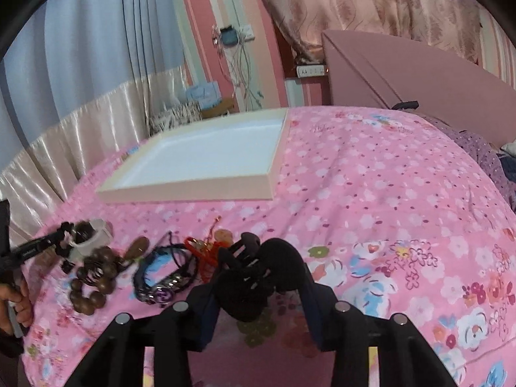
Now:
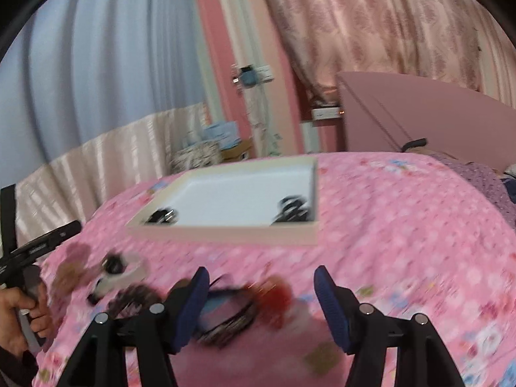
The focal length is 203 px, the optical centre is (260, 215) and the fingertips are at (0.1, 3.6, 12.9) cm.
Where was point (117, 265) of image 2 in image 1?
[86, 233]
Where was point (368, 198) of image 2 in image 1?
[338, 149]
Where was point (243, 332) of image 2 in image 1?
[184, 292]
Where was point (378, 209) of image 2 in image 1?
[347, 161]
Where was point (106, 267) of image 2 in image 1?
[76, 236]
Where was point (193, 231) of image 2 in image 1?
[150, 190]
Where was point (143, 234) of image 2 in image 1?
[111, 198]
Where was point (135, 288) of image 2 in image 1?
[98, 253]
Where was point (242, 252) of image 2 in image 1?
[195, 207]
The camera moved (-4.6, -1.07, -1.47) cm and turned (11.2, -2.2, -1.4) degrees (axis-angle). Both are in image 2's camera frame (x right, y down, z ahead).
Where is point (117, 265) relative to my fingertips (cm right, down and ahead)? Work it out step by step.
Same point in image 1: (86, 233)
Lens distortion: too large to triangulate
Depth by eye ≈ 24.3 cm
Right of the camera ≈ -21.4 cm
Down from the camera ≈ 7.6 cm
Offset = (right, down, depth) − fingertips = (-21.4, 7.6, 24.3) − (0.1, 3.6, 12.9) = (-21.5, 4.0, 11.4) cm
Between the fingers? no
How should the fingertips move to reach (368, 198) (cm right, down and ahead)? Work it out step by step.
Same point in image 1: (338, 149)
Lens distortion: too large to triangulate
Depth by eye ≈ 27.7 cm
Right of the camera ≈ 16.6 cm
Down from the camera ≈ -2.6 cm
Offset = (right, down, depth) − fingertips = (16.6, -2.6, 27.7) − (0.1, 3.6, 12.9) = (16.5, -6.2, 14.8) cm
Between the fingers? no
